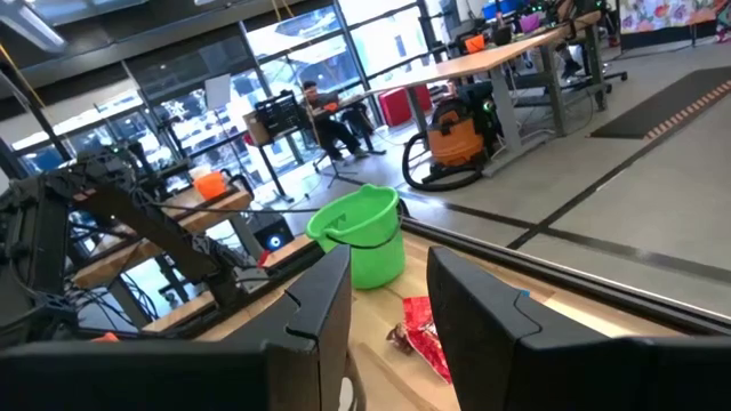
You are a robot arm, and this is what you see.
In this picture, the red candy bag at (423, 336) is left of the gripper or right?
Right
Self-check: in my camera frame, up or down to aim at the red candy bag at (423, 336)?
Down
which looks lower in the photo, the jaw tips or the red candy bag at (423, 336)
The red candy bag at (423, 336)
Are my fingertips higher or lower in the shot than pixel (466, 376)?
Higher
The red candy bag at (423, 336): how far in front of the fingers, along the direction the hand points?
272 millimetres
